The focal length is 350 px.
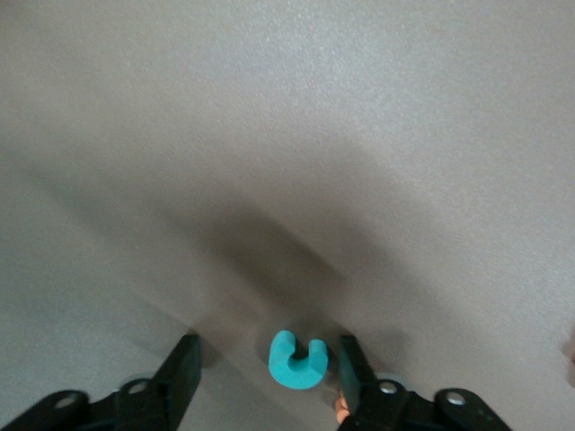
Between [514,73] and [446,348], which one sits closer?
[514,73]

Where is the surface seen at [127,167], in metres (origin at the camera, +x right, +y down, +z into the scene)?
(-0.063, -0.020, 0.133)

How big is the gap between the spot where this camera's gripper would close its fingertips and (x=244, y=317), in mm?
29

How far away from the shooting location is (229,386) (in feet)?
0.508

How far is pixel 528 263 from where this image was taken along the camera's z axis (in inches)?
5.36

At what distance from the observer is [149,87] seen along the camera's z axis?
0.126m

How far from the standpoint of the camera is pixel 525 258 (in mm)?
136

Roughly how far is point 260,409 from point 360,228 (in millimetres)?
95

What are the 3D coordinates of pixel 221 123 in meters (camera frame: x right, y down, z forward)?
(-0.025, -0.035, 0.128)

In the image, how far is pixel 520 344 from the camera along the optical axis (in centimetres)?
14.4

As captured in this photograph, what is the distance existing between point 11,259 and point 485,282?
0.641ft

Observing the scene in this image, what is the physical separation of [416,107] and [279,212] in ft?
0.206

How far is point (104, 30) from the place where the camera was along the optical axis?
0.401ft

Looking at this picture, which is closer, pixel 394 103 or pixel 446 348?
pixel 394 103

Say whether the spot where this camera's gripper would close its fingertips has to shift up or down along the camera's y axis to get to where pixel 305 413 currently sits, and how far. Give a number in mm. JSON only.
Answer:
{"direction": "down", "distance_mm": 26}

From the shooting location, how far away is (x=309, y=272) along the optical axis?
0.460 ft

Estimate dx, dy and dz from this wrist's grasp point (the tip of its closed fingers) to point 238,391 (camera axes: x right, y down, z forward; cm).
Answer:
(-1.3, 1.5, -0.9)

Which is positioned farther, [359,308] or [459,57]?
[359,308]

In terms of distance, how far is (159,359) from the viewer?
0.502 feet

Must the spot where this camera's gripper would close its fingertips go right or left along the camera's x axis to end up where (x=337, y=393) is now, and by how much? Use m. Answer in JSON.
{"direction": "right", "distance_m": 0.031}

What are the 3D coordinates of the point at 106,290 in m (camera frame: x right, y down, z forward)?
(-0.078, 0.030, 0.146)

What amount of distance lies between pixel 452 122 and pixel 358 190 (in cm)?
4.1

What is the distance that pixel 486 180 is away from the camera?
12.9 centimetres

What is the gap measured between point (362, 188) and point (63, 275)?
0.128 m

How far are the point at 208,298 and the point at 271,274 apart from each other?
0.094 feet
